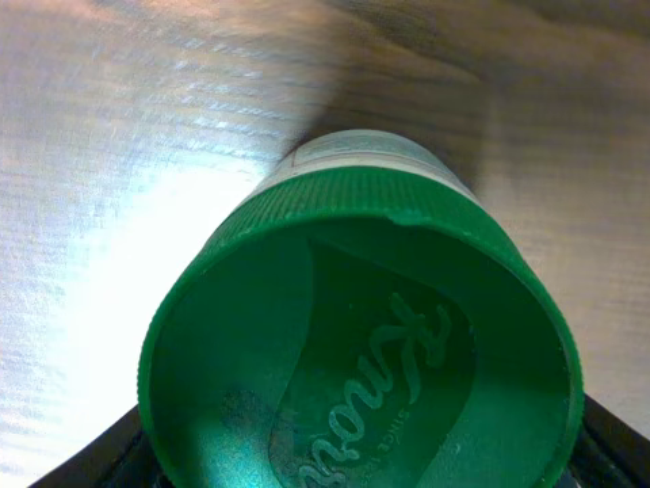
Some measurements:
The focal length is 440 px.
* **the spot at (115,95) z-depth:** 0.133 m
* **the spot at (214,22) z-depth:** 0.125 m
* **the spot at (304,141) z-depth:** 0.135 m
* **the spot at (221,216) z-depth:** 0.144 m
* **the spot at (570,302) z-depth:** 0.150 m
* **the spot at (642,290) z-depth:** 0.148 m
